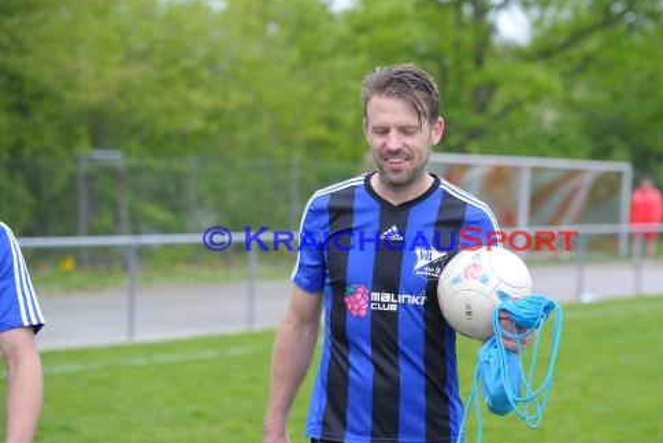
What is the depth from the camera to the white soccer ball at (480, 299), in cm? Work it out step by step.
Opposite edges: (514, 253), (448, 323)
Real size across the line of sight ≈ 30.5 cm
Apparent size = sqrt((514 - 448)^2 + (323 - 253)^2) = 96 px
Focal length ≈ 2220 px
Depth = focal length * real size / apparent size = 2220 * 30.5 / 96 = 705.3 cm
